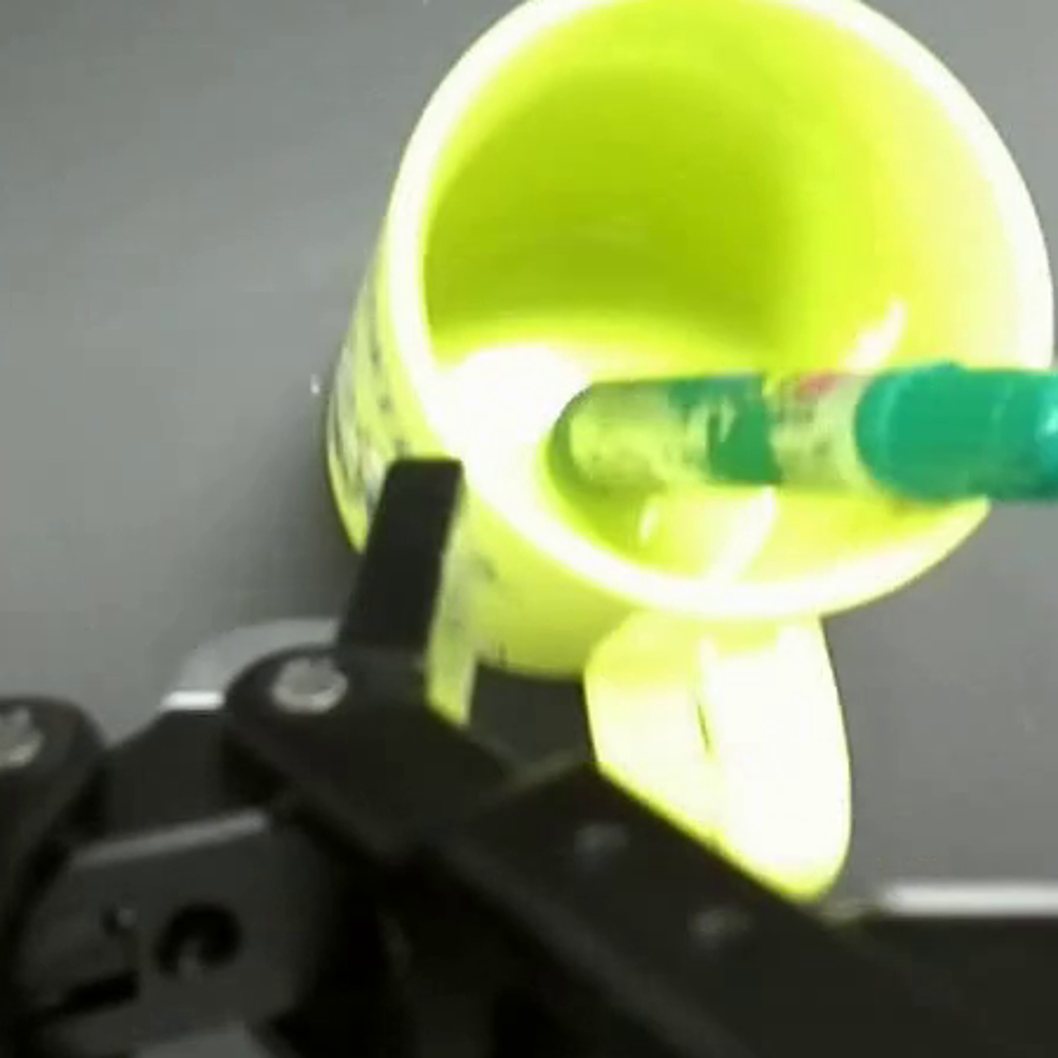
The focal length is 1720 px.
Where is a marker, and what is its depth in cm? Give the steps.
Location: (847, 436)
Edges: (842, 372), (842, 494)
Size in pixels = 494 − 372 = 122 px
Real size ≈ 1.4 cm
Distance = focal length × real size ÷ size in pixels = 1720 × 1.4 ÷ 122 = 19.7 cm
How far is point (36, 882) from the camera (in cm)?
9.7
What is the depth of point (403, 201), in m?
0.19
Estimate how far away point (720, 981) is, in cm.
8.2
